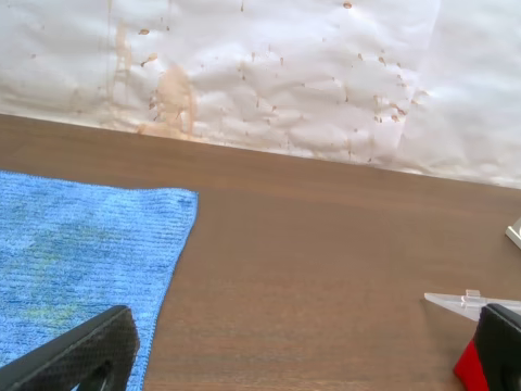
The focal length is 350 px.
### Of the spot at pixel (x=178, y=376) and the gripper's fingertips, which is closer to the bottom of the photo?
The spot at pixel (x=178, y=376).

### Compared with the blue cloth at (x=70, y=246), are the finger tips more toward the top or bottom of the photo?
Bottom.

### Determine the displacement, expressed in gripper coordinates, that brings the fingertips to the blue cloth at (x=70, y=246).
23.1cm to the left, then 11.7cm down, then 19.3cm forward.

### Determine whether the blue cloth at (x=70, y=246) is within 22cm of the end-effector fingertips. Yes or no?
No.

